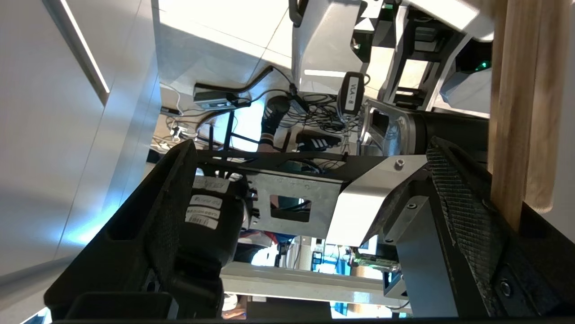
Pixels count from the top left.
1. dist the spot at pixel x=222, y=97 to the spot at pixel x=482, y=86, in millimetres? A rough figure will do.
approx. 1103 millimeters
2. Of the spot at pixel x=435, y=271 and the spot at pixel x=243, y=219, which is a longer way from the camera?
the spot at pixel x=243, y=219
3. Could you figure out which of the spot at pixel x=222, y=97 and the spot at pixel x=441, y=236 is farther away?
the spot at pixel x=222, y=97
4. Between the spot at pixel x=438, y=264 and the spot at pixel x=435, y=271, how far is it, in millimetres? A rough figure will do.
approx. 10 millimeters
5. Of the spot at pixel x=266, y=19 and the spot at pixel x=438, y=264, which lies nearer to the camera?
the spot at pixel x=438, y=264
